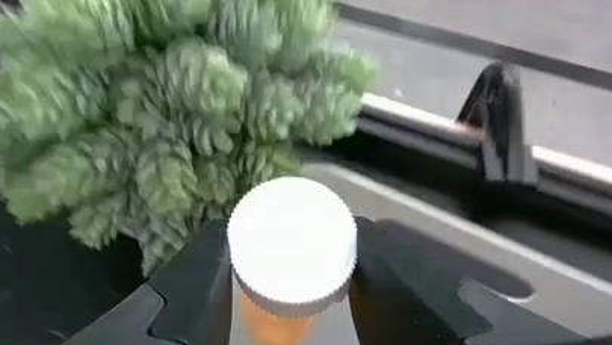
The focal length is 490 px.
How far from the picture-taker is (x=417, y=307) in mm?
77

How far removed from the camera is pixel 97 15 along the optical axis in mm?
137

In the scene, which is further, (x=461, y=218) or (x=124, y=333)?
(x=461, y=218)

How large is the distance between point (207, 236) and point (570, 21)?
5.743 ft

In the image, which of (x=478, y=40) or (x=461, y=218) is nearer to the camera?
(x=461, y=218)

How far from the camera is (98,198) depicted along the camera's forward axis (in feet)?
0.527

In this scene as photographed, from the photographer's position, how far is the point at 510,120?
0.255 m

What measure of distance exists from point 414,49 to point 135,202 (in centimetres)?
144.3

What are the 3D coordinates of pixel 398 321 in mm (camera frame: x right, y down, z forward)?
(15, 24, 84)

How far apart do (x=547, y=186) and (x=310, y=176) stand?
5.50 inches

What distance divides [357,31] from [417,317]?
1553 millimetres

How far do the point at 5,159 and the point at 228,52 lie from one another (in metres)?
0.089

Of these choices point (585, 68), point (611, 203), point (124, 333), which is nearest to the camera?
point (124, 333)

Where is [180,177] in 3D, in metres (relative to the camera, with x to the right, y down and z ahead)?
(-0.039, 0.002, 0.149)

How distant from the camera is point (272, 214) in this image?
10.0 cm

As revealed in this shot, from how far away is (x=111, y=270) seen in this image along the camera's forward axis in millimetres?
237

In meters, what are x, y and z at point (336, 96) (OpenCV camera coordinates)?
(0.010, -0.025, 0.166)

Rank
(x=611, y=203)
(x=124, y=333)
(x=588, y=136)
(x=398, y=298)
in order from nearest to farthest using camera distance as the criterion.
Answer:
(x=124, y=333) → (x=398, y=298) → (x=611, y=203) → (x=588, y=136)

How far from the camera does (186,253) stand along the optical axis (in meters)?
0.086

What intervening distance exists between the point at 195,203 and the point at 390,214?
68 mm

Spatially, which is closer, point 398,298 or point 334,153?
point 398,298

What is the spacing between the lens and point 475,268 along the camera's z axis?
0.595ft

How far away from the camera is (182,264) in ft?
0.265
